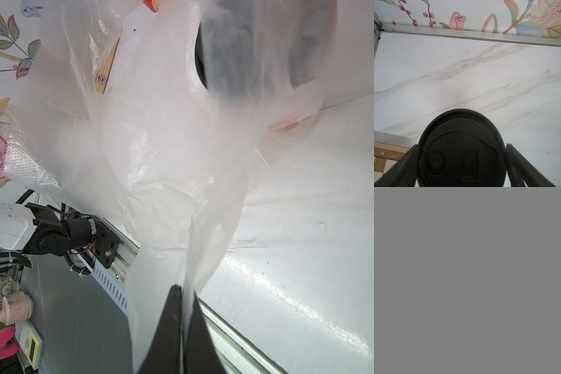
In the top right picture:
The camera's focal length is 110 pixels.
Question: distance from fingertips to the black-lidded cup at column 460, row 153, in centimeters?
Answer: 0.7 cm

